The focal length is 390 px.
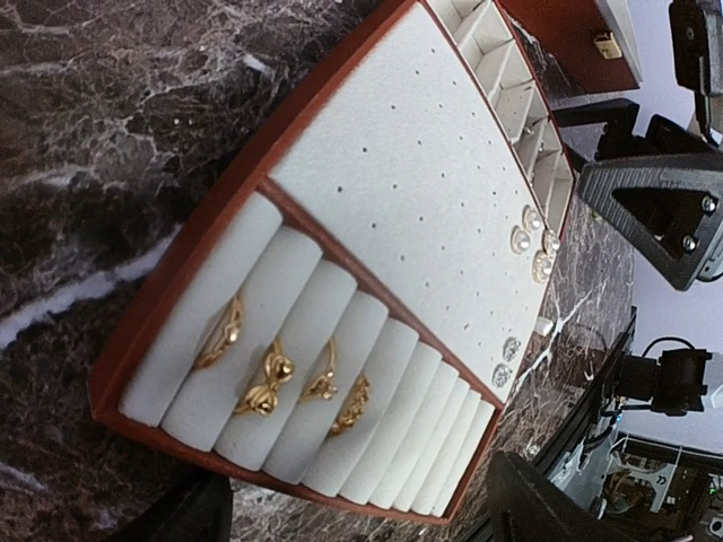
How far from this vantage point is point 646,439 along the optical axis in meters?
0.590

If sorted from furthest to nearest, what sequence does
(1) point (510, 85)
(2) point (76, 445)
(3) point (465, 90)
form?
(1) point (510, 85) → (3) point (465, 90) → (2) point (76, 445)

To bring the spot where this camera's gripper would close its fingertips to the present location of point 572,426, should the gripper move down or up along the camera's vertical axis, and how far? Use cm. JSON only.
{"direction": "down", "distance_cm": 11.2}

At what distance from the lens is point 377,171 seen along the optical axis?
10.2cm

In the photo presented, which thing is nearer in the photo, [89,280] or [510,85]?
[89,280]

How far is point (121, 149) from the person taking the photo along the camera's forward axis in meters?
0.078

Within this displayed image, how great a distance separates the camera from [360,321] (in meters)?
0.103

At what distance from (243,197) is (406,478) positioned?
107 mm

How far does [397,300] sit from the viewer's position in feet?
0.362

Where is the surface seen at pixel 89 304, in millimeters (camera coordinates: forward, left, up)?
(77, 62, -8)

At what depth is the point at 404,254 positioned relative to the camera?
111mm

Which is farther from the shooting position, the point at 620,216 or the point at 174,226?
the point at 620,216

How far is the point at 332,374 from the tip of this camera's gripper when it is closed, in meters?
0.029

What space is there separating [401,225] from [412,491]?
96 millimetres

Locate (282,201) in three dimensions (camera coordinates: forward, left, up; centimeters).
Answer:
(8.3, 1.5, 1.5)

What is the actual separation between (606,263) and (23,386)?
480 mm

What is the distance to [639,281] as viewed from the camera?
0.591 meters

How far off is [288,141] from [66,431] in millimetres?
90

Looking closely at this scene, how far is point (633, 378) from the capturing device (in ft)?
1.401

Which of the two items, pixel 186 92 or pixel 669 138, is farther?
pixel 669 138

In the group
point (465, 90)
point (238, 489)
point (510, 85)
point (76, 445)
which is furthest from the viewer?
point (510, 85)

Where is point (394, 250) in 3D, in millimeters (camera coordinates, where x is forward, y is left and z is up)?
(108, -12, 6)

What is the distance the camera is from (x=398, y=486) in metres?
0.119

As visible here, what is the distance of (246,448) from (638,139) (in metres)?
0.273

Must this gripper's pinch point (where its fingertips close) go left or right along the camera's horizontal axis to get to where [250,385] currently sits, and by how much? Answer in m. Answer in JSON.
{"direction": "left", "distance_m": 0.025}

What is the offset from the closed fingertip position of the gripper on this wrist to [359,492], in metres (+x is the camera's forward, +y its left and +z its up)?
(0.013, 0.000, -0.013)

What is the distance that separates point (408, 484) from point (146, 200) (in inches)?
4.86
